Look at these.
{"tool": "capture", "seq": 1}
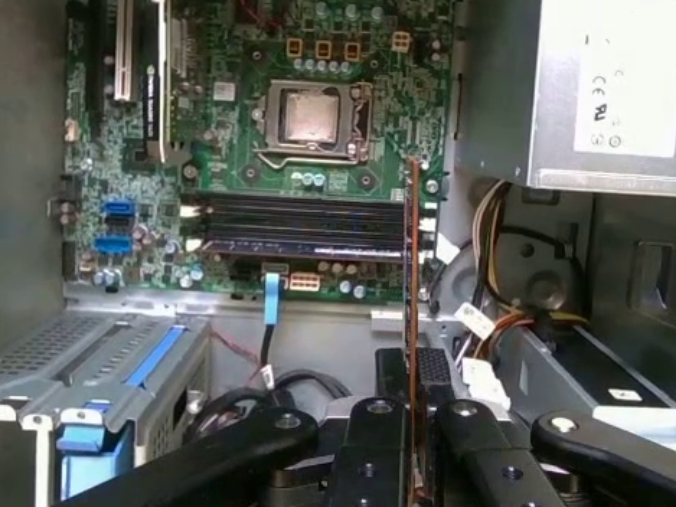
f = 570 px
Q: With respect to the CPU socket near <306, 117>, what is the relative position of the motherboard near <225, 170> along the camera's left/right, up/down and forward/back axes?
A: 2.1 in to the left / 1.3 in down / 0.2 in forward
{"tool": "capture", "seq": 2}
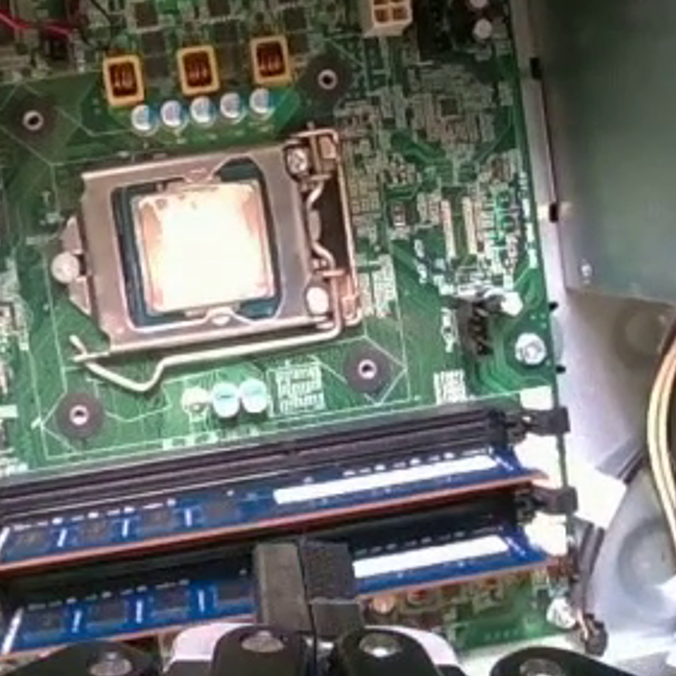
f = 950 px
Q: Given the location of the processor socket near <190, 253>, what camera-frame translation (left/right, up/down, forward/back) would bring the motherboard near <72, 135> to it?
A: 1.2 in to the right / 1.2 in down / 0.0 in back
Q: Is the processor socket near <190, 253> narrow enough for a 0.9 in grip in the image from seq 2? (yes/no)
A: no
